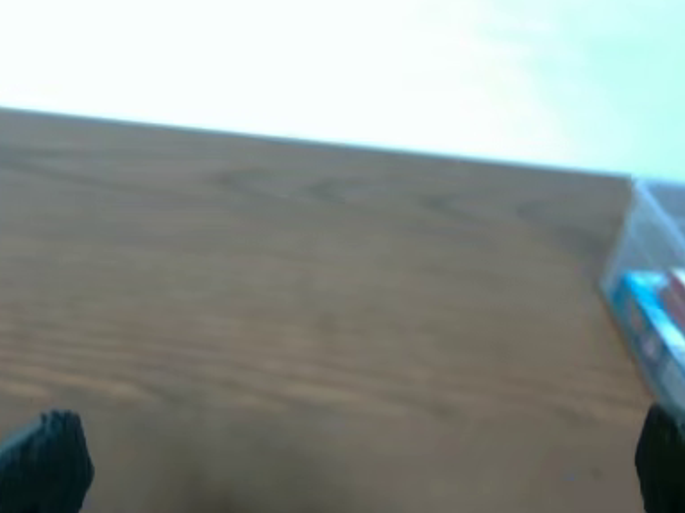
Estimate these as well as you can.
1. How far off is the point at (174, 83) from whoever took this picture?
58.2cm
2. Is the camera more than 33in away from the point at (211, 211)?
no
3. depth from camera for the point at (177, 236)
46.5cm
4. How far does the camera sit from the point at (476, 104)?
60.4cm
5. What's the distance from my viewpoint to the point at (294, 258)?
46.5cm
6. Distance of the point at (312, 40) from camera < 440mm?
no
